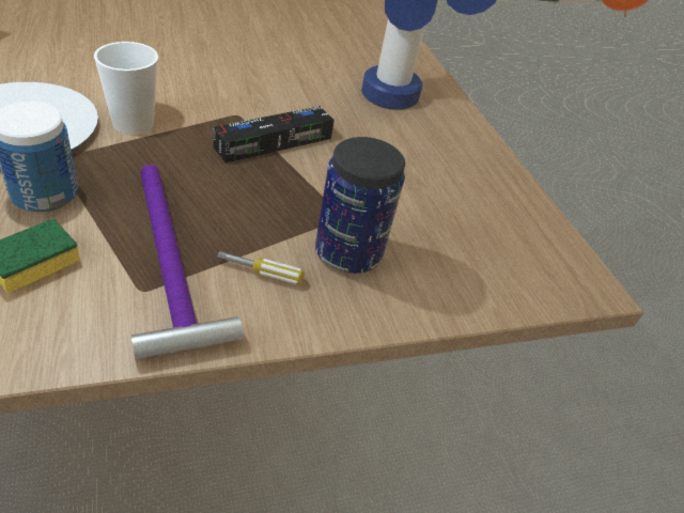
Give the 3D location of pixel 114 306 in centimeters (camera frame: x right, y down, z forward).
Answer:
(-24.9, 5.4, 64.6)

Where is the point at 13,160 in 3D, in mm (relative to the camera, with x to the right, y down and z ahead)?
(-378, -110, 672)

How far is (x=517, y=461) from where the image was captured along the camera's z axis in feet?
4.926

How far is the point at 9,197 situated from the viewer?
72.8 centimetres

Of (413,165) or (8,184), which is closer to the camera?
(8,184)

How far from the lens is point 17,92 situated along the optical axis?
0.895m

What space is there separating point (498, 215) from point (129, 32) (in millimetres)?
761

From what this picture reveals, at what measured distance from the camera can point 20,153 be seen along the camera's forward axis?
665mm

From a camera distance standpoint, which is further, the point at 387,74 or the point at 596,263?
the point at 387,74

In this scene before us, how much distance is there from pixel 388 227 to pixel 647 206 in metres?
2.044

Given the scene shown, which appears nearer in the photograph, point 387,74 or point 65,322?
point 65,322

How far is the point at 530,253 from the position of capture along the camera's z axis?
2.685 ft

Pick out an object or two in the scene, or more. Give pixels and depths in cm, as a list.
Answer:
- jar [359, 203]: 65.7 cm
- sponge [30, 254]: 64.1 cm
- cup [128, 84]: 81.4 cm
- hammer [175, 289]: 64.3 cm

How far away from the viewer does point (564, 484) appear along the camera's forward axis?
147.6cm

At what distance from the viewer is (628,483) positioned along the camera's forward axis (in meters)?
1.507

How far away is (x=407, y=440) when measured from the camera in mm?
1492

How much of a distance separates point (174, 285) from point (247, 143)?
293 mm

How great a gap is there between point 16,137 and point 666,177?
258.3 cm
